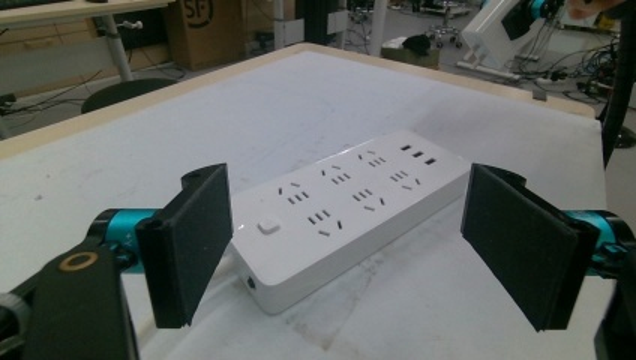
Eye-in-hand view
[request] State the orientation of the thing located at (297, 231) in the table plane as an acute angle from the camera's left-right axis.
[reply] about 37°
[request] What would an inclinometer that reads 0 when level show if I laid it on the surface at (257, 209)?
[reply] about 1°
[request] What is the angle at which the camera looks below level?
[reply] about 37°
